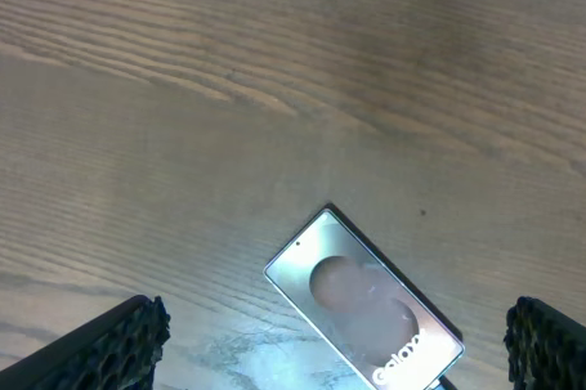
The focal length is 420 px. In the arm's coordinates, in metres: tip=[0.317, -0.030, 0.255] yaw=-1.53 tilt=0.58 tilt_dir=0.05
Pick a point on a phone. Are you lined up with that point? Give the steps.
Phone: pixel (330, 272)
Where the gripper would land: (337, 253)
Offset right in the image ≈ -0.006 m
Offset up in the image ≈ -0.016 m
Image right, in the arm's axes = (cos(yaw), sin(yaw)) = (cos(-1.53), sin(-1.53)) = (0.041, -0.999)
Image up, in the arm's axes = (-sin(yaw), cos(yaw)) = (0.999, 0.041)
Move = offset right × image right + offset up × image up = -0.006 × (0.041, -0.999) + (-0.016) × (0.999, 0.041) = (-0.016, 0.005) m
New position = tip + move = (0.317, -0.030) + (-0.016, 0.005) = (0.301, -0.025) m
Length of the move = √((-0.016)² + 0.005²) = 0.017 m
Lined up (within 0.02 m)? 0.017 < 0.02, so yes
